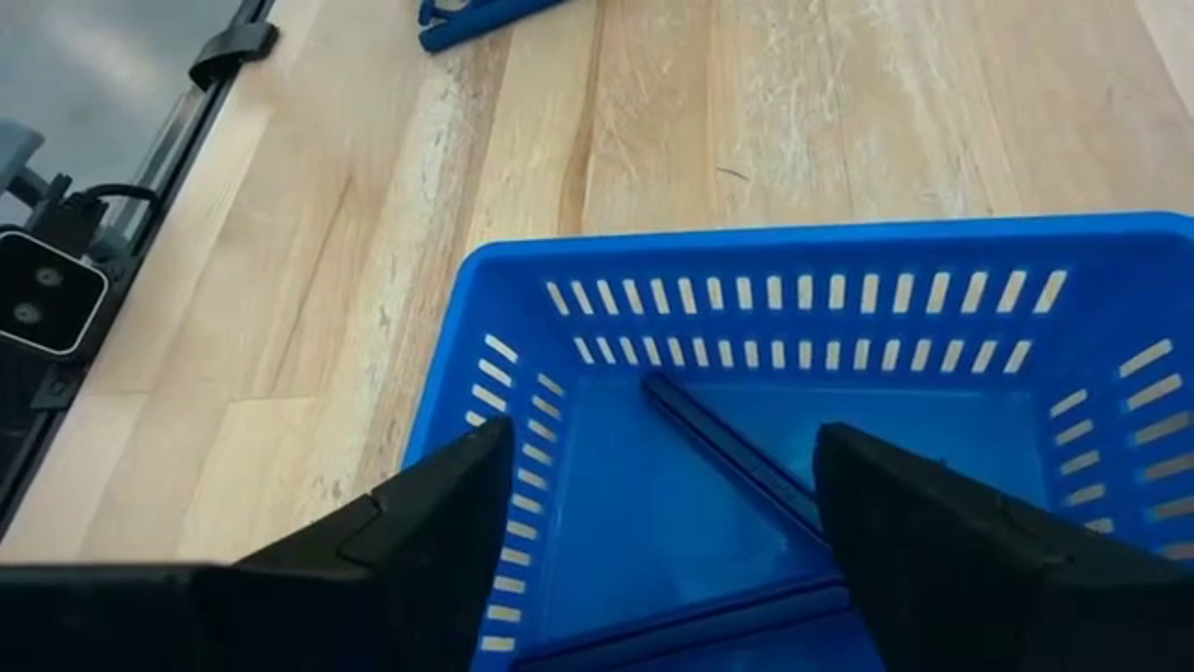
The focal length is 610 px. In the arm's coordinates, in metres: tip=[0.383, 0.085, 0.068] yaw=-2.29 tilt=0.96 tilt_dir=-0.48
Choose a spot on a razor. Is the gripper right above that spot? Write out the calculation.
Razor: pixel (730, 458)
Spot straight below the gripper: (717, 530)
Error right in the image ≈ 0.005 m
Error up in the image ≈ 0.018 m
Image right, in the arm's axes = (cos(yaw), sin(yaw)) = (cos(-2.29), sin(-2.29)) = (-0.659, -0.752)
Image up, in the arm's axes = (-sin(yaw), cos(yaw)) = (0.752, -0.659)
Move = error right × image right + error up × image up = 0.005 × (-0.659, -0.752) + 0.018 × (0.752, -0.659) = (0.010, -0.016) m
New position = tip + move = (0.383, 0.085) + (0.010, -0.016) = (0.393, 0.069) m
Distance to move = √(0.010² + (-0.016)²) = 0.019 m
Lined up (within 0.02 m)? 0.019 < 0.02, so yes
